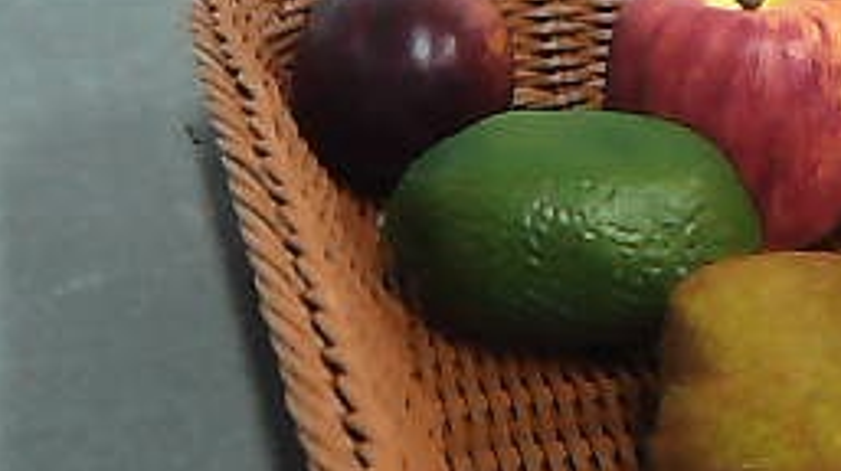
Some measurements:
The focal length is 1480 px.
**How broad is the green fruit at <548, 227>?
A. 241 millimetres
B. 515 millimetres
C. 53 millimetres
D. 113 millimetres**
C

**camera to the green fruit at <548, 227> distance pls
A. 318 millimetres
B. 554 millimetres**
A

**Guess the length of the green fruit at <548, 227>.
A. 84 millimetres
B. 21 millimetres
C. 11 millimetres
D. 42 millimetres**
A

